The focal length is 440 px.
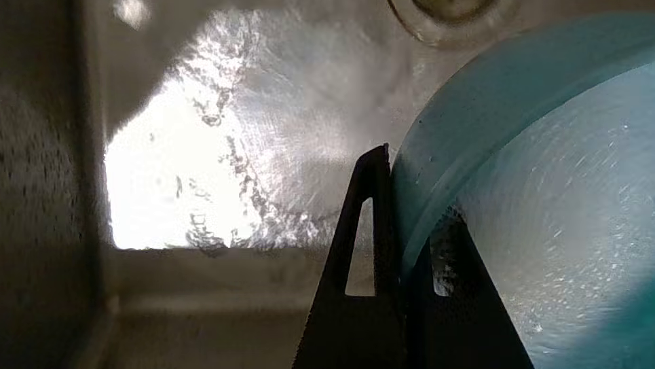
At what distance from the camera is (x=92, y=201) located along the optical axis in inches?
11.77

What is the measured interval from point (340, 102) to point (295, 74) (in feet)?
0.12

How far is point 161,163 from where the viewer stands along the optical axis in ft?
0.99

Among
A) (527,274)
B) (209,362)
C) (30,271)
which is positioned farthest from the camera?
(209,362)

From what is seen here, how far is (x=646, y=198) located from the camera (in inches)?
5.79

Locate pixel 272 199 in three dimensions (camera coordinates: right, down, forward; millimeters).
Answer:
(-40, 11, 329)

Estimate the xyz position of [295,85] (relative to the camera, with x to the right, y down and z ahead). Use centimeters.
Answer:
(-2.1, -6.8, 30.5)

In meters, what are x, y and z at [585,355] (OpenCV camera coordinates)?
(0.099, 0.066, 0.163)

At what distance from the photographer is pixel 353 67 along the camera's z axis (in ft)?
1.01

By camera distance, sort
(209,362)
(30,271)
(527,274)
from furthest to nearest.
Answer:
(209,362)
(30,271)
(527,274)

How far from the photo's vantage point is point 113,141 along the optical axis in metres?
0.29

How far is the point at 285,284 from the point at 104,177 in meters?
0.15

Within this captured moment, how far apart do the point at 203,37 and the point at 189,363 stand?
0.21 m

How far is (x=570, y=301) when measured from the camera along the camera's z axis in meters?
0.16

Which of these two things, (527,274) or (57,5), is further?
(57,5)

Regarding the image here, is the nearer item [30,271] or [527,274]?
[527,274]

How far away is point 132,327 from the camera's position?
320mm

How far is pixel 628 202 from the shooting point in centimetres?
14.8

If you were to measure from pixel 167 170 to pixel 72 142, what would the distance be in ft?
0.19

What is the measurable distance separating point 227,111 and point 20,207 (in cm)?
13.1

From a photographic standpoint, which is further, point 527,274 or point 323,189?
point 323,189

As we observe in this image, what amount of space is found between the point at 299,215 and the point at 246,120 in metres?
0.08

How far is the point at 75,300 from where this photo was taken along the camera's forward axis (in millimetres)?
284
